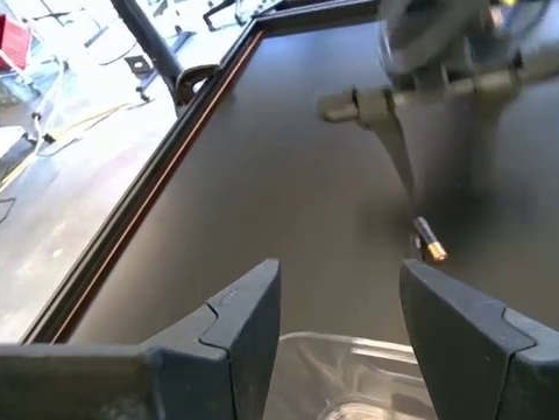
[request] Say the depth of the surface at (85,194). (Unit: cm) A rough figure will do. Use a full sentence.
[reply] Looking through the camera, the surface at (85,194) is about 237 centimetres away.
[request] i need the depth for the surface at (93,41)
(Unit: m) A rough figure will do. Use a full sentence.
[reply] The surface at (93,41) sits 3.86 metres from the camera.
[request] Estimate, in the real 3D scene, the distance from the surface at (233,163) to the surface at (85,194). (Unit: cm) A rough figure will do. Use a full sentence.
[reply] A straight line from the surface at (233,163) to the surface at (85,194) would be 221 centimetres long.
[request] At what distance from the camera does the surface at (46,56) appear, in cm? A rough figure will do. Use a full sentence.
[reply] Looking through the camera, the surface at (46,56) is about 380 centimetres away.
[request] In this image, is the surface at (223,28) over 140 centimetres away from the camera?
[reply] yep
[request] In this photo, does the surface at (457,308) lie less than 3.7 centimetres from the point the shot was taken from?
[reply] nope
